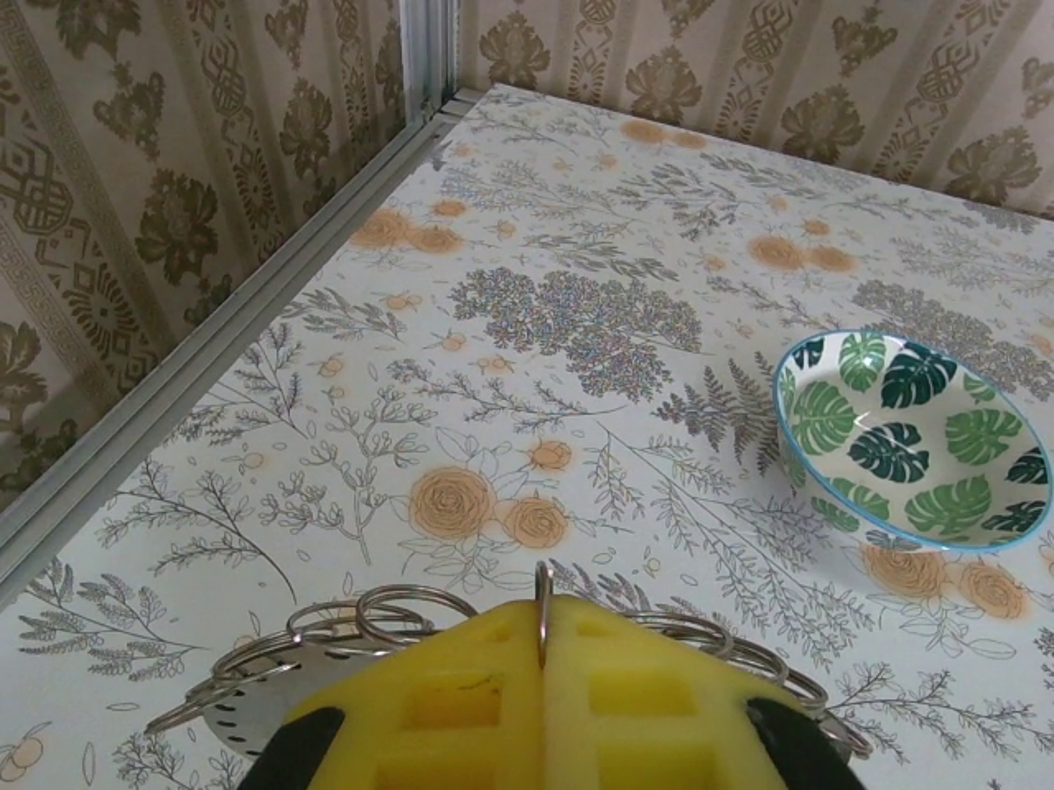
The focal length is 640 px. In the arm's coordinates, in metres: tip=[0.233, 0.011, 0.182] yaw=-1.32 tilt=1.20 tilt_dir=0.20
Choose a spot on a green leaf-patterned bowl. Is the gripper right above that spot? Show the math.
Green leaf-patterned bowl: pixel (916, 435)
Spot straight below the gripper: below the image
Offset right in the image ≈ 0.213 m
Offset up in the image ≈ 0.170 m
Image right, in the arm's axes = (cos(yaw), sin(yaw)) = (cos(-1.32), sin(-1.32)) = (0.248, -0.969)
Image up, in the arm's axes = (-sin(yaw), cos(yaw)) = (0.969, 0.248)
Move = offset right × image right + offset up × image up = 0.213 × (0.248, -0.969) + 0.170 × (0.969, 0.248) = (0.218, -0.164) m
New position = tip + move = (0.233, 0.011) + (0.218, -0.164) = (0.451, -0.153) m
Length of the move = √(0.218² + (-0.164)²) = 0.273 m
Lined up (within 0.02 m)? 0.273 ≥ 0.02, so no
